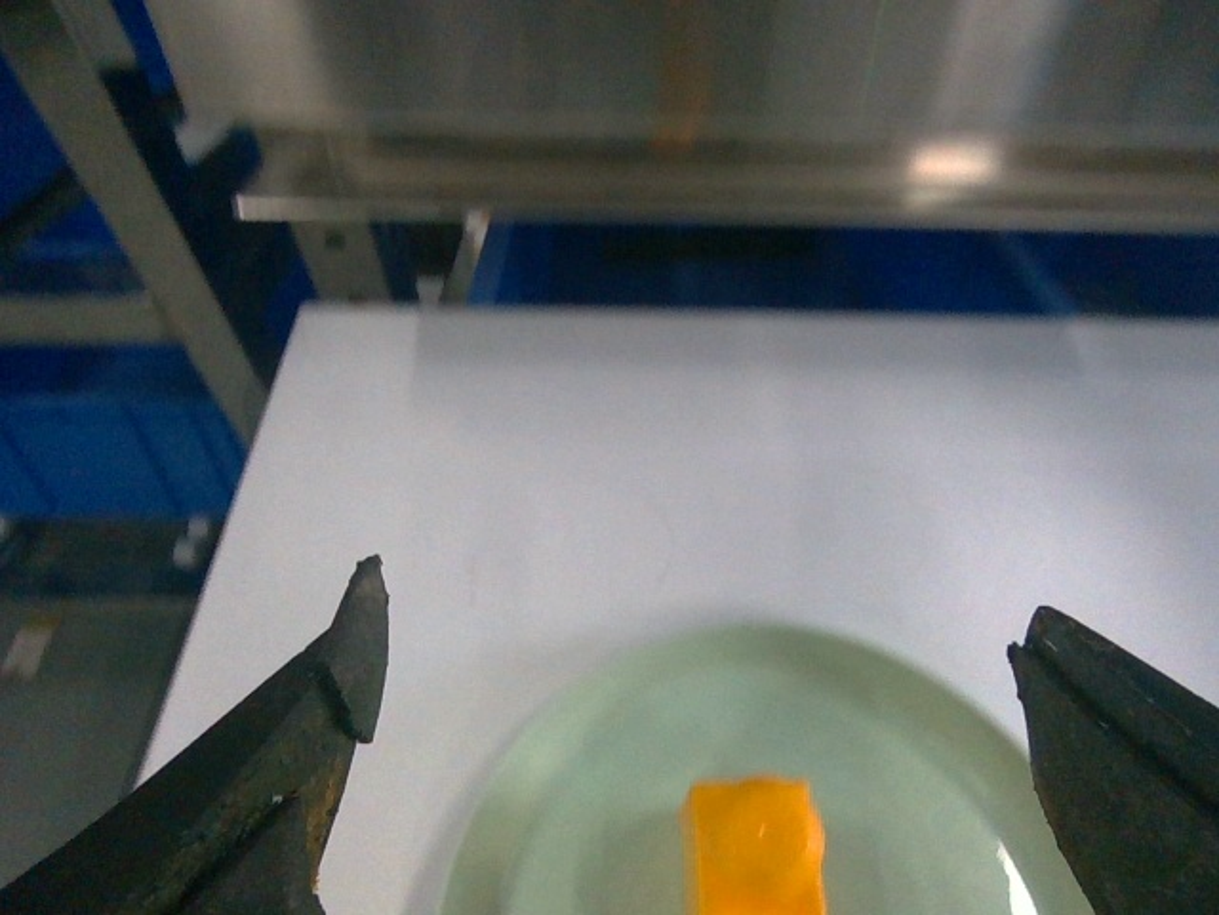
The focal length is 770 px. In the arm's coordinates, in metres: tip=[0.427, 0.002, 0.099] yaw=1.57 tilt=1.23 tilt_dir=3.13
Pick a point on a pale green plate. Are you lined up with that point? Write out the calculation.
Pale green plate: pixel (593, 803)
Where the gripper would land, going straight down: (658, 891)
Error right in the image: about -0.018 m
Error up in the image: about 0.024 m
Image right, in the arm's axes = (cos(yaw), sin(yaw)) = (cos(1.57), sin(1.57)) = (0.001, 1.000)
Image up, in the arm's axes = (-sin(yaw), cos(yaw)) = (-1.000, 0.001)
Move = error right * image right + error up * image up = -0.018 * (0.001, 1.000) + 0.024 * (-1.000, 0.001) = (-0.024, -0.018) m
Goal = tip + move = (0.427, 0.002) + (-0.024, -0.018) = (0.403, -0.016) m
Length of the move = sqrt((-0.024)^2 + (-0.018)^2) = 0.030 m
Lined up (within 0.02 m)? 0.030 >= 0.02, so no
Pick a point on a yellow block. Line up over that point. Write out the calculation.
Yellow block: pixel (757, 847)
Where the gripper would land, going straight down: (658, 891)
Error right in the image: about 0.022 m
Error up in the image: about -0.002 m
Image right, in the arm's axes = (cos(yaw), sin(yaw)) = (cos(1.57), sin(1.57)) = (0.001, 1.000)
Image up, in the arm's axes = (-sin(yaw), cos(yaw)) = (-1.000, 0.001)
Move = error right * image right + error up * image up = 0.022 * (0.001, 1.000) + (-0.002) * (-1.000, 0.001) = (0.002, 0.022) m
Goal = tip + move = (0.427, 0.002) + (0.002, 0.022) = (0.429, 0.024) m
Length of the move = sqrt(0.002^2 + 0.022^2) = 0.022 m
Lined up to begin with (within 0.02 m)? 0.022 >= 0.02, so no
